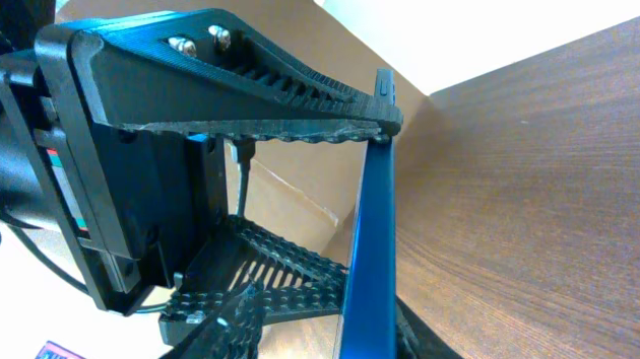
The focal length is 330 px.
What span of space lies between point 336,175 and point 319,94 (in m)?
0.708

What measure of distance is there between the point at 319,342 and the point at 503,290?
1.111 ft

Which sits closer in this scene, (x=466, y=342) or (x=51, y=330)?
(x=466, y=342)

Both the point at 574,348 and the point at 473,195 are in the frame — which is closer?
the point at 574,348

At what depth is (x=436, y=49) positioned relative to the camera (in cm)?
71.2

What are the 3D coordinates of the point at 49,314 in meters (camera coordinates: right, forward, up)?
(-1.561, 1.870, -0.782)

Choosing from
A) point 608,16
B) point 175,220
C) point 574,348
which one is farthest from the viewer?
point 608,16

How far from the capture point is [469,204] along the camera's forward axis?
481 mm

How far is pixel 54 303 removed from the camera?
187.9 cm

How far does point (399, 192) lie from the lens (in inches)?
26.73

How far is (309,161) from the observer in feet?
2.623

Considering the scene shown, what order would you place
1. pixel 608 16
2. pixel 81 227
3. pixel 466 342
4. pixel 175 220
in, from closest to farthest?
1. pixel 81 227
2. pixel 175 220
3. pixel 466 342
4. pixel 608 16

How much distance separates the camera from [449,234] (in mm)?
474

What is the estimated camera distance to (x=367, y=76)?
841mm

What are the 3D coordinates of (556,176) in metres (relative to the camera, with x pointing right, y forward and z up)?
(0.277, 0.386, 0.003)

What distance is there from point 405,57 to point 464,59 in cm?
15.6

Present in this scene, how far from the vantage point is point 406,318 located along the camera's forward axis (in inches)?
2.82

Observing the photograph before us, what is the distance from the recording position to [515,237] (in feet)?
1.243

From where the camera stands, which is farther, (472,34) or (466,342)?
(472,34)

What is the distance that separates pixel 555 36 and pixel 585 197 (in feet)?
1.047

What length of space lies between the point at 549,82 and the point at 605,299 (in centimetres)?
35.9

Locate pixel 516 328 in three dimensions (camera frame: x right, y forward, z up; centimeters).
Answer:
(18.8, 31.4, -14.3)

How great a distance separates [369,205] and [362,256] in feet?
0.047
